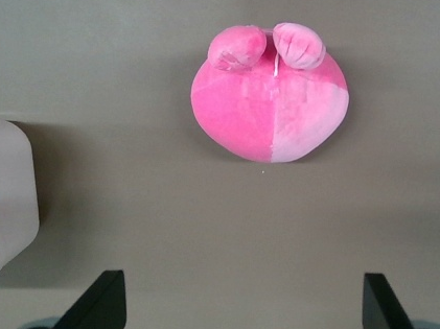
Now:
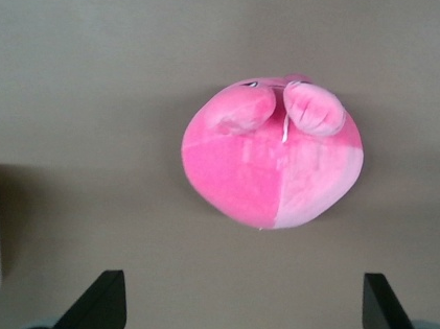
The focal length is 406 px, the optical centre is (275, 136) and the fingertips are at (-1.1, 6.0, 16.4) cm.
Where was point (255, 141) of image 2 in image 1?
[251, 77]
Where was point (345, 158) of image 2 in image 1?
[330, 93]
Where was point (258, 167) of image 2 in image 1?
[255, 100]
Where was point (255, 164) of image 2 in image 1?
[252, 97]
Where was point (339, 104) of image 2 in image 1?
[318, 38]
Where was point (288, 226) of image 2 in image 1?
[284, 159]
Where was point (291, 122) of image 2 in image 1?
[280, 59]
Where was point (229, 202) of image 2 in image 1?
[231, 134]
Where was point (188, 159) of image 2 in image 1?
[197, 101]
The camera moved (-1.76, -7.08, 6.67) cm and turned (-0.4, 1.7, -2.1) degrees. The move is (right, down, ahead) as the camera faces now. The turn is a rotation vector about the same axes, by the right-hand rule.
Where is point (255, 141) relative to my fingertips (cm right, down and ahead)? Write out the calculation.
Match in image 1: (251, 77)
Lens distortion: small
With the camera's turn undone = (251, 77) rotated by (0.4, -1.7, 2.1) degrees = (241, 73)
Shift in y = 73 - 141 = -68 px
Pixels from centre = 73 - 136 = -63 px
Depth = (focal length * move down - pixels from centre * move ahead) / shift = (406 * (-7.08) - (-63) * 6.67) / (-68) = (-2874.48 - (-420.21)) / (-68) = -2454.27 / (-68) = 36.1 cm
Right of the camera = (x - centre x) * depth / focal length = (255 - 275) * 36.1 / 406 = -1.8 cm
Down from the camera = (y - centre y) * depth / focal length = (141 - 136) * 36.1 / 406 = 0.4 cm
Offset = (right, down, depth) - fingertips = (-1.8, 0.4, 36.1) - (-1.1, 6.0, 16.4) = (-0.7, -5.6, 19.7) cm
Between the fingers? no
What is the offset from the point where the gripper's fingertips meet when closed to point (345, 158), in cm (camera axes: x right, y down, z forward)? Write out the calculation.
Match in image 1: (330, 93)
Lens distortion: small
With the camera's turn undone = (330, 93) rotated by (0.4, -1.7, 2.1) degrees = (319, 92)
Shift in y = 92 - 158 = -66 px
Pixels from centre = 92 - 136 = -44 px
Depth = (focal length * move down - pixels from centre * move ahead) / shift = (406 * (-7.08) - (-44) * 6.67) / (-66) = (-2874.48 - (-293.48)) / (-66) = -2581 / (-66) = 39.1 cm
Right of the camera = (x - centre x) * depth / focal length = (345 - 275) * 39.1 / 406 = 6.7 cm
Down from the camera = (y - centre y) * depth / focal length = (158 - 136) * 39.1 / 406 = 2.1 cm
Offset = (right, down, depth) - fingertips = (6.7, 2.1, 39.1) - (-1.1, 6.0, 16.4) = (7.8, -3.9, 22.7) cm
Between the fingers? no
